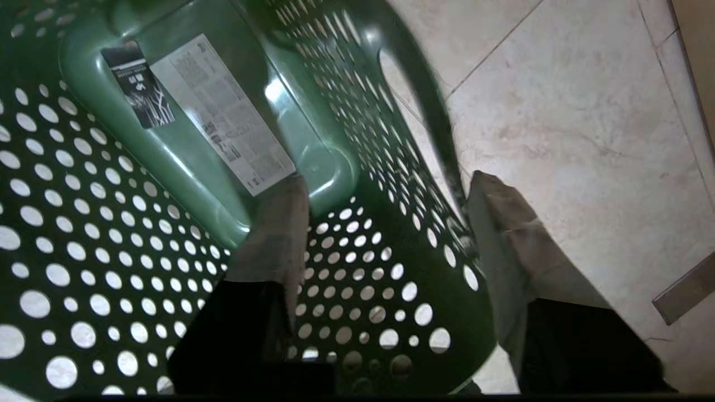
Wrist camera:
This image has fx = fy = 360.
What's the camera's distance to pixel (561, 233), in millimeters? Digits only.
681
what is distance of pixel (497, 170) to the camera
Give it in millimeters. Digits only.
594
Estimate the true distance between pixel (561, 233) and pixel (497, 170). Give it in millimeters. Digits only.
210
